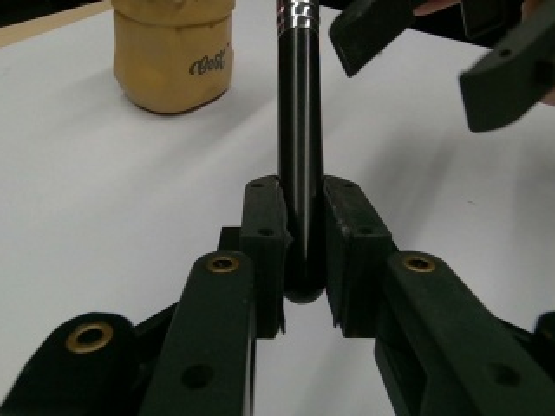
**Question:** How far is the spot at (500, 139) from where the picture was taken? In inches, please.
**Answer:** 11

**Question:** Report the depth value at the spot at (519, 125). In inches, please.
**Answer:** 12

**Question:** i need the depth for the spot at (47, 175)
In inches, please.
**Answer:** 8

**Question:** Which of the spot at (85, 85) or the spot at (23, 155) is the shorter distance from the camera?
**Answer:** spot at (23, 155)

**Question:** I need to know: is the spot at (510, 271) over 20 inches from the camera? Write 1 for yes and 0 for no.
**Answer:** 0

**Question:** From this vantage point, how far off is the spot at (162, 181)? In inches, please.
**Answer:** 8

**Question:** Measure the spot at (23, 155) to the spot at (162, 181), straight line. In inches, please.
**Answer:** 3

